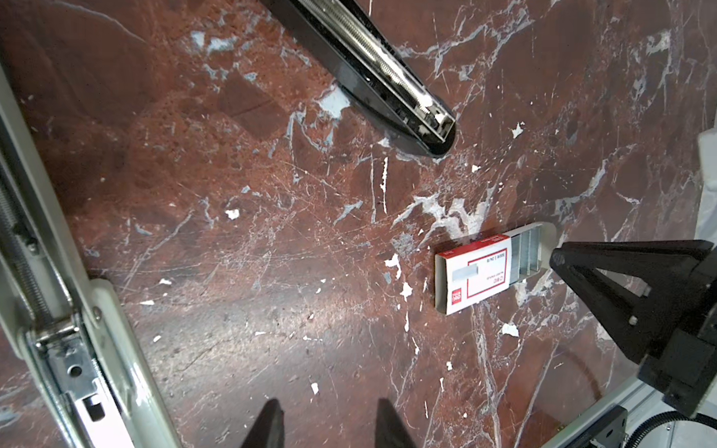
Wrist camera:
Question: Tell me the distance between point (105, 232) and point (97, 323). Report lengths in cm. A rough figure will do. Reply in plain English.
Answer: The estimated distance from point (97, 323) to point (105, 232) is 4 centimetres.

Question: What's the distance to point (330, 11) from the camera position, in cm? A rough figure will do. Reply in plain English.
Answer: In this image, the depth of point (330, 11) is roughly 15 centimetres.

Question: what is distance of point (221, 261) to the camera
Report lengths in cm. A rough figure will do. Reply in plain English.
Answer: Point (221, 261) sits 16 centimetres from the camera.

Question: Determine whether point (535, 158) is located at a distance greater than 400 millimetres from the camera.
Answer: nope

